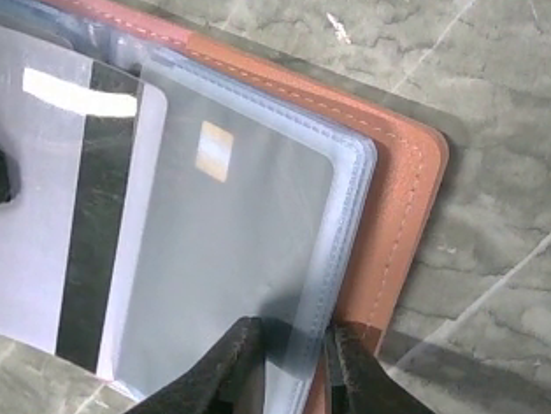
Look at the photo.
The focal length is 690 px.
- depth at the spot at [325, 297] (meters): 0.140
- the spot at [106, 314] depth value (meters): 0.177
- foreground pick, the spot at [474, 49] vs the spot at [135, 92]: spot at [474, 49]
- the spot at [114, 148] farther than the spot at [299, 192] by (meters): 0.021
